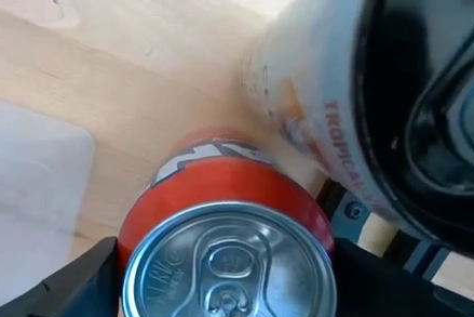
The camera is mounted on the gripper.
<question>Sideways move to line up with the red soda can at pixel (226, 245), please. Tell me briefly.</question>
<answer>0.2 inches left, more or less.</answer>
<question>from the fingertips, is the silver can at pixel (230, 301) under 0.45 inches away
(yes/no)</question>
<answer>no</answer>
